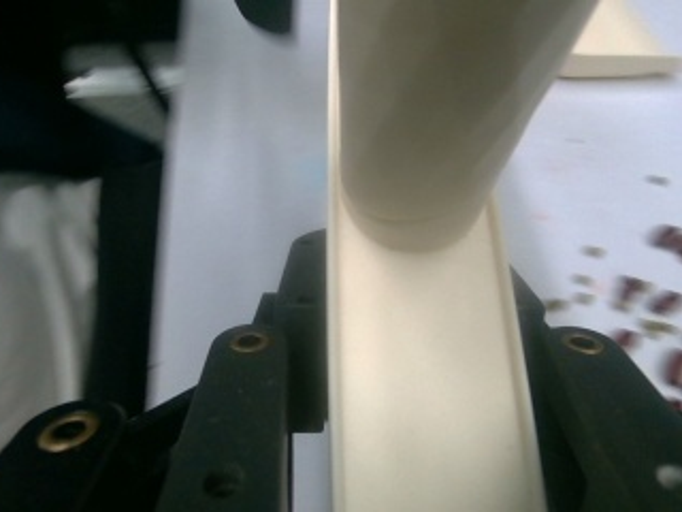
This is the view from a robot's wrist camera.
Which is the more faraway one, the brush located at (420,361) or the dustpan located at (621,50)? dustpan
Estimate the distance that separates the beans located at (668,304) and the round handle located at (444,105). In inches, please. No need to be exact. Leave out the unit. 8
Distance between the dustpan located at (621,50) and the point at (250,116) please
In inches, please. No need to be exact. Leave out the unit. 10
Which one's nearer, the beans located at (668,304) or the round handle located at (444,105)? round handle
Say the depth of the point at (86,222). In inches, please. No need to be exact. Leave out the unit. 10
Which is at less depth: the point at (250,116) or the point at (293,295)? point at (293,295)
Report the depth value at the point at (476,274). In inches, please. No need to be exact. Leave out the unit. 3
